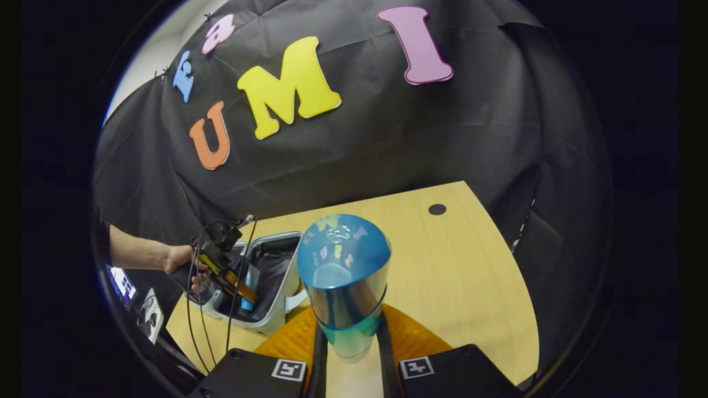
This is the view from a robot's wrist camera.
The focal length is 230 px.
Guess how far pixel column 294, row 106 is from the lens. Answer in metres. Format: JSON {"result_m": 0.688}
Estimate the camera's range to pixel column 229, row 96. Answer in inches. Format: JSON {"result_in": 25.9}
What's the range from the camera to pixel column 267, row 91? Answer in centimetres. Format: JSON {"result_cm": 66.0}
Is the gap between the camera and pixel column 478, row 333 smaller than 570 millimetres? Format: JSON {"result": true}
